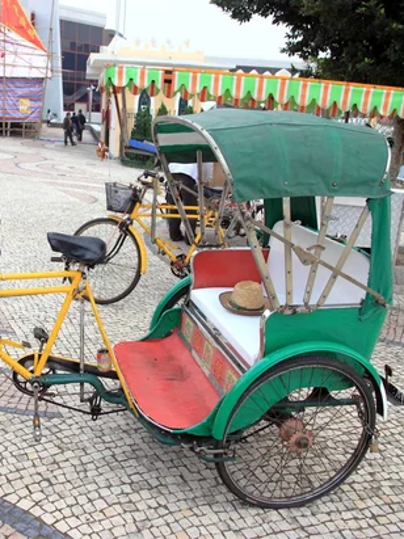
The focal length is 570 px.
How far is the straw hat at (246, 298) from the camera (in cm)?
336.5
